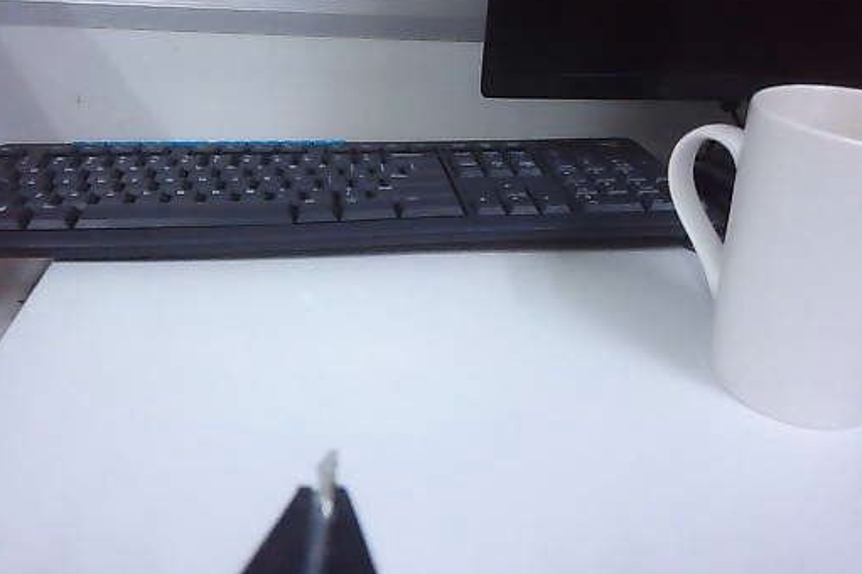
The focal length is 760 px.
**Compute the distance along the gripper's forward axis from the finger tips to the keyboard at x=110, y=200. Give it in cm.**
about 30.0 centimeters

**What's the spacing between the jaw tips and the cup at x=815, y=272 (cm)?**
about 25.1 centimeters

**Give me the side offset to the keyboard at x=110, y=200, measured from the fingertips. Give it in cm.**
left by 15.1 centimeters

